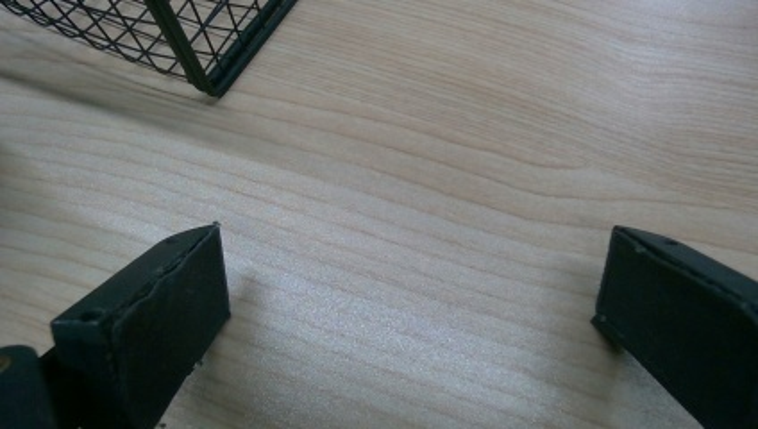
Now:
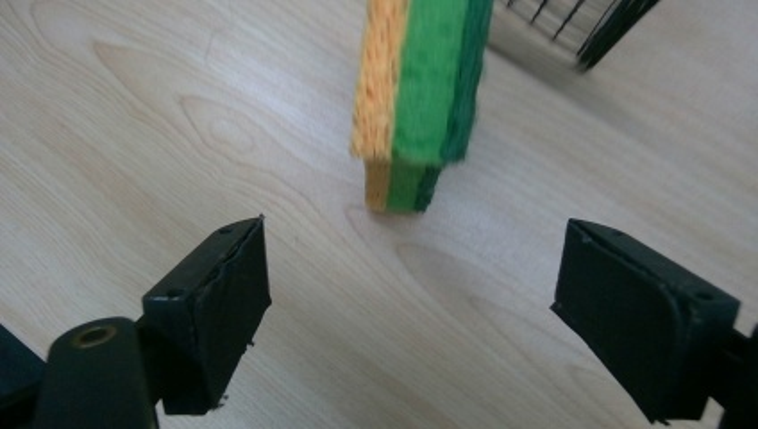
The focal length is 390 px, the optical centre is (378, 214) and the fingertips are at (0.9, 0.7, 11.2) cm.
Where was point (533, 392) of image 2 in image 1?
out of view
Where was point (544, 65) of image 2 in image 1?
[154, 101]
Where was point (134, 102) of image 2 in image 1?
out of view
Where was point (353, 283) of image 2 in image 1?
out of view
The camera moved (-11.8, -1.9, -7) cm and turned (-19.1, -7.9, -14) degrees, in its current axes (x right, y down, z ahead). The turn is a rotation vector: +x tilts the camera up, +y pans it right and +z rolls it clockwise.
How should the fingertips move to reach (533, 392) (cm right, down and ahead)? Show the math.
Match in image 1: out of view, so can't triangulate
Depth ≈ 16.2 cm
Right of the camera = (x − centre x) × depth / focal length = (533 − 378) × 16.2 / 390 = 6.4 cm
Down from the camera = (y − centre y) × depth / focal length = (392 − 214) × 16.2 / 390 = 7.4 cm
Offset = (right, down, depth) − fingertips = (6.4, 7.4, 16.2) − (0.9, 0.7, 11.2) = (5.5, 6.7, 5.0) cm
If I closed now, would that point be between the fingertips? no
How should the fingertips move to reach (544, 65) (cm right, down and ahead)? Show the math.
Match in image 1: (154, 101)
Lens distortion: small
Without the rotation = (154, 101) rotated by (19.1, 7.9, 14) degrees = (240, -101)
Parallax in x = 240 − 544 = -304 px
Pixels from centre = 240 − 378 = -138 px
Depth = (focal length × move right − pixels from centre × move ahead) / parallax = (390 × (-11.8) − (-138) × (-7)) / (-304) = (-4602 − 966) / (-304) = -5568 / (-304) = 18.3 cm
Right of the camera = (x − centre x) × depth / focal length = (544 − 378) × 18.3 / 390 = 7.8 cm
Down from the camera = (y − centre y) × depth / focal length = (65 − 214) × 18.3 / 390 = -7.0 cm
Offset = (right, down, depth) − fingertips = (7.8, -7.0, 18.3) − (0.9, 0.7, 11.2) = (6.9, -7.7, 7.1) cm
If I closed now, would that point be between the fingertips? no
